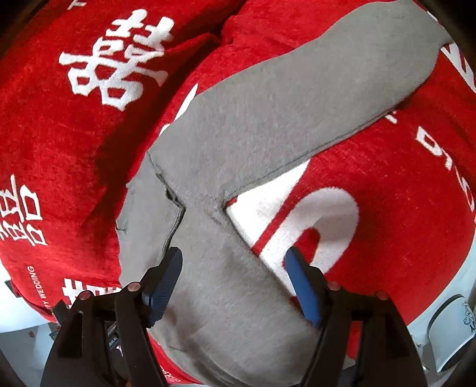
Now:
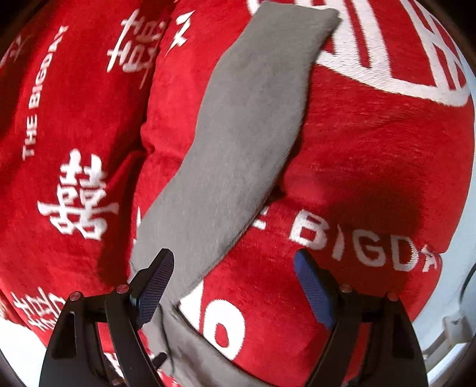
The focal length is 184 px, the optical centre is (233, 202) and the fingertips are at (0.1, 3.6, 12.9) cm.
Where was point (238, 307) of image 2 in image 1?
[355, 199]
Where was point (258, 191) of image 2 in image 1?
[398, 92]
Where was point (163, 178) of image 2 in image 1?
[256, 56]
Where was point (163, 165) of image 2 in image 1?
[256, 48]
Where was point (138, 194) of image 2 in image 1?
[200, 72]
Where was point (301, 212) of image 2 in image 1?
[424, 126]
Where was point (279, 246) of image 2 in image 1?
[407, 140]
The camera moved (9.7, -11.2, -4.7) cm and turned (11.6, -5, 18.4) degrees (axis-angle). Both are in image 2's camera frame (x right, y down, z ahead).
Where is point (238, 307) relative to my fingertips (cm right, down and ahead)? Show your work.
In image 1: (355, 199)
Lens distortion: too large to triangulate
Estimated depth ≈ 15.9 cm
Right of the camera ≈ 0.5 cm
Down from the camera ≈ 10.4 cm
From the fingertips = (right, down, depth) - fingertips = (0.5, 10.4, 15.9) - (0.1, 3.6, 12.9) = (0.4, 6.8, 3.0) cm
Is that point where the fingertips would close? no
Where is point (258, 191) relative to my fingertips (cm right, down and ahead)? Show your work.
In image 1: (398, 92)
Lens distortion: too large to triangulate
Estimated depth ≈ 14.5 cm
Right of the camera = (x - centre x) * depth / focal length = (258 - 233) * 14.5 / 184 = 2.0 cm
Down from the camera = (y - centre y) * depth / focal length = (191 - 202) * 14.5 / 184 = -0.9 cm
From the fingertips = (right, down, depth) - fingertips = (2.0, -0.9, 14.5) - (0.1, 3.6, 12.9) = (1.9, -4.5, 1.6) cm
Is that point where the fingertips would close? no
